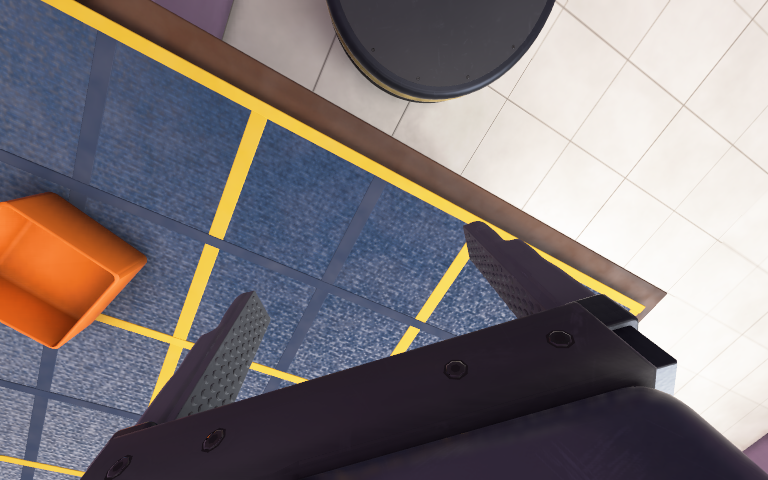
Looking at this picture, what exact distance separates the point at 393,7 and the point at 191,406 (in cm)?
86.3

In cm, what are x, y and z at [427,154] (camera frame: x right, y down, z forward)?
(16.0, -31.4, 108.8)

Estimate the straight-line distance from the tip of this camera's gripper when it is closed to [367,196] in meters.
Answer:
0.214

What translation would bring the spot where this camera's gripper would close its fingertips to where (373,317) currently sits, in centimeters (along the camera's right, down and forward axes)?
(-0.4, 9.3, 27.0)

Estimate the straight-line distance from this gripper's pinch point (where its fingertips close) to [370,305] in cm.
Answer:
27.0

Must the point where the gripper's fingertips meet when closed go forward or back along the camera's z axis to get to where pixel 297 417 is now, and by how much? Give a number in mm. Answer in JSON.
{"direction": "back", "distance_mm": 96}

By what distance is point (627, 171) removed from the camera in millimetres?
1168

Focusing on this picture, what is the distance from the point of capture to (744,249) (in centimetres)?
134.9

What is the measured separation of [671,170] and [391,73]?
3.976 ft

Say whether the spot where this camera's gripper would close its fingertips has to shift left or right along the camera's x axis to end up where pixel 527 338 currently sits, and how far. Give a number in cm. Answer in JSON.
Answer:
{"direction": "right", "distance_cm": 3.9}

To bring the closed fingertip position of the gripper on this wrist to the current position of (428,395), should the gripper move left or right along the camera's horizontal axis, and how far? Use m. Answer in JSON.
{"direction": "right", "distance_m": 0.019}

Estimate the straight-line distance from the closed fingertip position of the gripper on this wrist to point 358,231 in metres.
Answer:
0.221

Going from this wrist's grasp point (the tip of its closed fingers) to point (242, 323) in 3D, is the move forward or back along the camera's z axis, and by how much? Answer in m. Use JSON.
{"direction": "back", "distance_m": 0.021}

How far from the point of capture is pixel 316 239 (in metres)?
0.373

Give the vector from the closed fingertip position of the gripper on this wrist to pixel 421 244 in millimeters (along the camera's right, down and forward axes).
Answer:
(60, -12, 232)

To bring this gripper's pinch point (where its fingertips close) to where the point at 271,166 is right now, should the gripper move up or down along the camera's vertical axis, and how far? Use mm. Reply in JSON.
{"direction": "up", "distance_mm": 101}

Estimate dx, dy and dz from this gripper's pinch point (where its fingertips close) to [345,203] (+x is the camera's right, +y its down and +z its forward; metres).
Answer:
(-0.036, -0.062, 0.204)

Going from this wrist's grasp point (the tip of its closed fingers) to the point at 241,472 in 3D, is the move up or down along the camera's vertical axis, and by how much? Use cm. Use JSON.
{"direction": "down", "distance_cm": 2.3}

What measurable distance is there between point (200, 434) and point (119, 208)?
0.393 metres

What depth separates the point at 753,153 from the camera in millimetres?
1178
